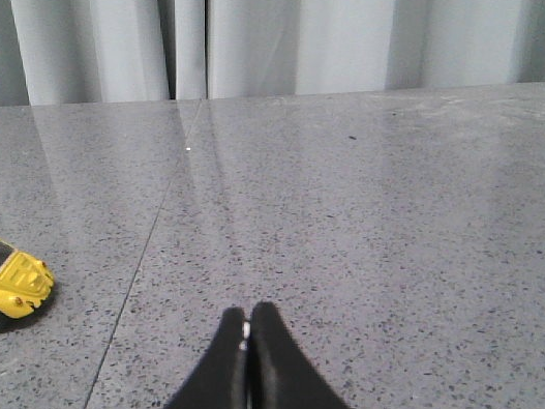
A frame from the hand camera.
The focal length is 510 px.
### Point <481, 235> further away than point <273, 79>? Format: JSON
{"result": false}

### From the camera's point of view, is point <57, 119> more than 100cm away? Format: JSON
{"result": false}

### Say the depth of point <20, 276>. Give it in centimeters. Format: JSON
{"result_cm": 25.5}

